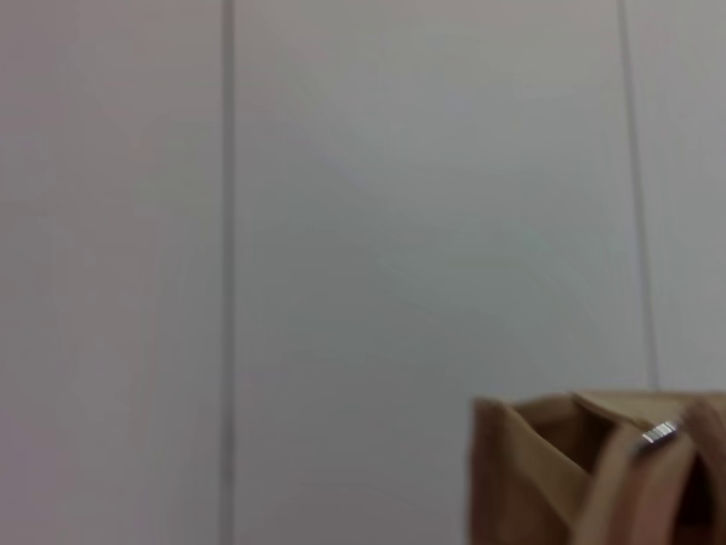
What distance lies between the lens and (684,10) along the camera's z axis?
816mm

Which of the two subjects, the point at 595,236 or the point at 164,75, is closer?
the point at 164,75

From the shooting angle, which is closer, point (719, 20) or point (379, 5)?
point (379, 5)

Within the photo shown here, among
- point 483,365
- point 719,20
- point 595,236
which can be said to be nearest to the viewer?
point 483,365

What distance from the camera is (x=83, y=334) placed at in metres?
0.523

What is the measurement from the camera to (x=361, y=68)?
64.4 centimetres

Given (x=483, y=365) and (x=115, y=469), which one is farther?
(x=483, y=365)

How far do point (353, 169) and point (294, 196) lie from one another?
60 mm

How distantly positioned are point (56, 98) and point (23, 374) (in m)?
0.199

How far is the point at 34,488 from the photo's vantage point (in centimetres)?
49.7

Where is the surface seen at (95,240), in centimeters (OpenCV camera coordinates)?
(-19.3, -2.3, 53.5)

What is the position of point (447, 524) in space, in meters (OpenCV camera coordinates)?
(0.069, 0.207, 0.608)

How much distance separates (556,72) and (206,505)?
511 mm

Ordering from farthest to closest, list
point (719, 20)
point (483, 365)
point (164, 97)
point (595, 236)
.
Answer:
point (719, 20)
point (595, 236)
point (483, 365)
point (164, 97)

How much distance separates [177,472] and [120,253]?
0.165m

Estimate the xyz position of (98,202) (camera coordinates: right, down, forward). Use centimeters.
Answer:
(-19.2, -5.1, 54.1)

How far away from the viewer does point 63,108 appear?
0.542 meters

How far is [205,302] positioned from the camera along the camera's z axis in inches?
21.99

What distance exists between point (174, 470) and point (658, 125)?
1.908 feet

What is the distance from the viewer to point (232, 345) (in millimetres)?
561

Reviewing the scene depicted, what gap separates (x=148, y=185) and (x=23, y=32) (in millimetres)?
138

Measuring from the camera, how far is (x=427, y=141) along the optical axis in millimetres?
659

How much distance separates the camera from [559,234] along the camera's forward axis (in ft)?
2.293
